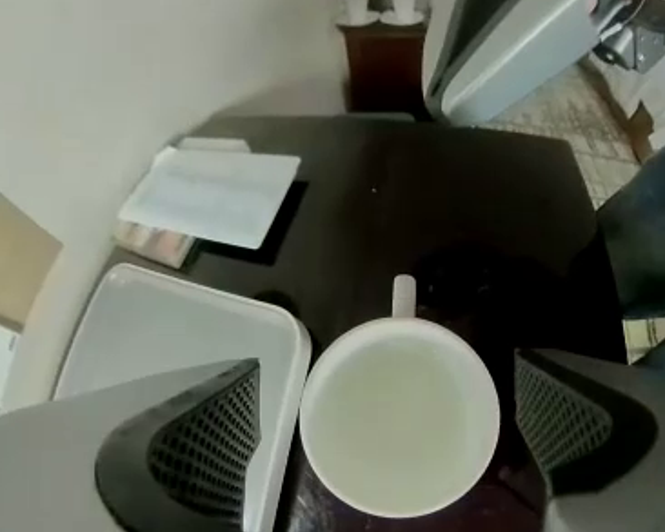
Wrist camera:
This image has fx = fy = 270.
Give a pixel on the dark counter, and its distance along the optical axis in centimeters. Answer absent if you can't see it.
(411, 200), 26.0 cm
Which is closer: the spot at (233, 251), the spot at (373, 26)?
The closer one is the spot at (233, 251).
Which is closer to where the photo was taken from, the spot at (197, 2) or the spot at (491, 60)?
It looks like the spot at (491, 60) is nearer.
